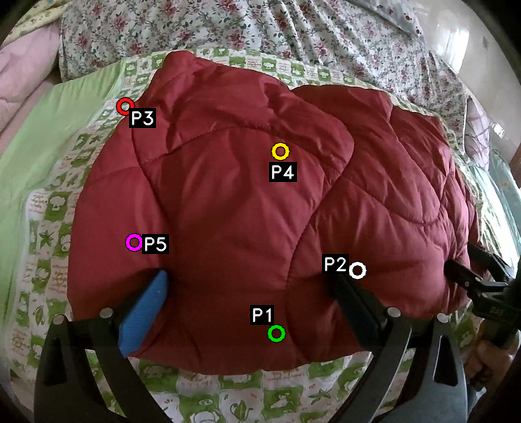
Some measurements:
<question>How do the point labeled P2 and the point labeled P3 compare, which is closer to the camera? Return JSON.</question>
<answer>{"estimate": "point labeled P2"}</answer>
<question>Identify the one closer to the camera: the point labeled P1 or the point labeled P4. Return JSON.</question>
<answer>{"estimate": "point labeled P1"}</answer>
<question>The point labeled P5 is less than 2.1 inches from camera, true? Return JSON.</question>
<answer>{"estimate": false}</answer>
